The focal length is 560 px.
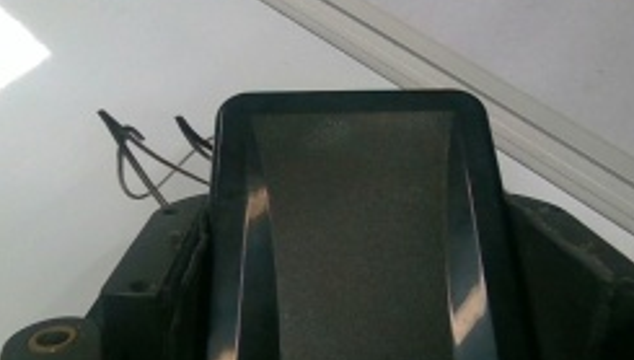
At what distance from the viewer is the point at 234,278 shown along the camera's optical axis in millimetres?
81

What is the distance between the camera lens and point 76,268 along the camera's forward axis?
4.91 inches

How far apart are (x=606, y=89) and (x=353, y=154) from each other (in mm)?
105

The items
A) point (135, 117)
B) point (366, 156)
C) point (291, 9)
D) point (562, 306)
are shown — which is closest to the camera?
point (562, 306)

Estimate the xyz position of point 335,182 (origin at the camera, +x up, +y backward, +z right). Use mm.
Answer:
(-1, -90, 3)

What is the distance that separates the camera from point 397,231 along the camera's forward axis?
0.282ft

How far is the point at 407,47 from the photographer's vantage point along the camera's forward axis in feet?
0.554

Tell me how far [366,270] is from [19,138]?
10.8 cm

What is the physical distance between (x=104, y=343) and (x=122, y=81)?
10.6 cm

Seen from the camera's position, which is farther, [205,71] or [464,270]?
[205,71]

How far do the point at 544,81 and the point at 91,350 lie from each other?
0.144 m

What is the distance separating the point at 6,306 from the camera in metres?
0.119

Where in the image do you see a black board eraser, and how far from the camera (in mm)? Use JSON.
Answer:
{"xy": [355, 296], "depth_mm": 80}

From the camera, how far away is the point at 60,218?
0.132 m

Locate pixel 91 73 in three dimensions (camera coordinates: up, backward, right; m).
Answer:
(0.030, -0.158, -0.063)

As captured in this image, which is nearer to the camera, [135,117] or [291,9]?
[135,117]

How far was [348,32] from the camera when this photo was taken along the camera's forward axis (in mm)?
170

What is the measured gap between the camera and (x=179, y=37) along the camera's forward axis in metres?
0.166
